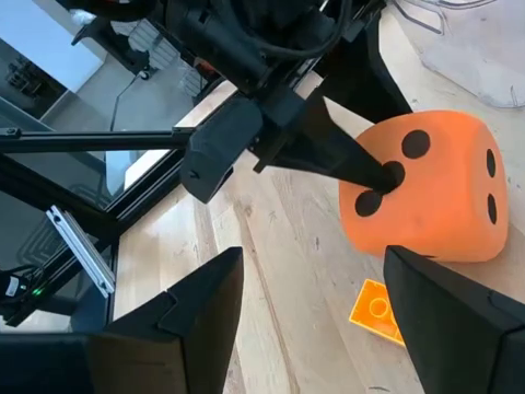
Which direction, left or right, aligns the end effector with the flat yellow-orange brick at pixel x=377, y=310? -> right
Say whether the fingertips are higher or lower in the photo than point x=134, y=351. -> higher
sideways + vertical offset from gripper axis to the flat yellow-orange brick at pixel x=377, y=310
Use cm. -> right: 5.7 cm / down: 9.9 cm
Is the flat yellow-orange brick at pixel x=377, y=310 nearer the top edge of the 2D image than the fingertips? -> no
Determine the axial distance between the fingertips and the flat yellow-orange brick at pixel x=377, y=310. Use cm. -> 10.1 cm
